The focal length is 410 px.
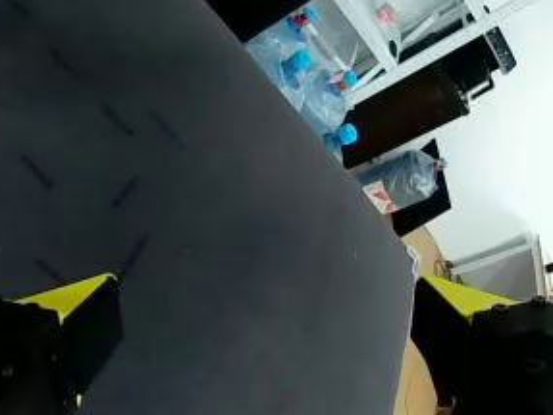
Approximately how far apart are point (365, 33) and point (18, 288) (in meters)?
1.410

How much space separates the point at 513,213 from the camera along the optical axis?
213.8 cm

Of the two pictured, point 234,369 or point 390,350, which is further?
point 390,350

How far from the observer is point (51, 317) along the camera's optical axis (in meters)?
0.073

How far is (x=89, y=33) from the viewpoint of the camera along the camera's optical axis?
0.987ft

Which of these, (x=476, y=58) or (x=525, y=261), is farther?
(x=525, y=261)

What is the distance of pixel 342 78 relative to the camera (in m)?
1.352

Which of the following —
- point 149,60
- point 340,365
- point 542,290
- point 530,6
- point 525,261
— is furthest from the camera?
point 525,261

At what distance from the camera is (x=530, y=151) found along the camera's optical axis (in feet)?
6.165

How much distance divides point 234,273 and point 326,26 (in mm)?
1499

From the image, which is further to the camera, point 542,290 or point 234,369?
point 542,290

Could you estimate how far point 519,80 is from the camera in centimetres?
169.0

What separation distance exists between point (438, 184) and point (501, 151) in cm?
48.9

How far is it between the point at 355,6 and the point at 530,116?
1.169 metres

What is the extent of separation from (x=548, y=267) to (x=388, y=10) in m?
1.716

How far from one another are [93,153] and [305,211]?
0.242 m

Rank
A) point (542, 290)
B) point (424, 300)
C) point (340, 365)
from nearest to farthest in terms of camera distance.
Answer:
point (424, 300), point (340, 365), point (542, 290)

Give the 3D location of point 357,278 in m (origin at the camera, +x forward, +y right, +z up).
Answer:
(0.482, 0.096, -0.088)

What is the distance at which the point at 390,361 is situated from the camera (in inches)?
18.80

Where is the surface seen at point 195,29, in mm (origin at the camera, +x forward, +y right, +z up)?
(405, -89, 190)

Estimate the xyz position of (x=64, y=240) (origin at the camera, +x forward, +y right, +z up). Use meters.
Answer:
(0.246, -0.140, -0.026)

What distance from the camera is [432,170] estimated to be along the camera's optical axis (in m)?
1.793

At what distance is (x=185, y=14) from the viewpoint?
401 mm
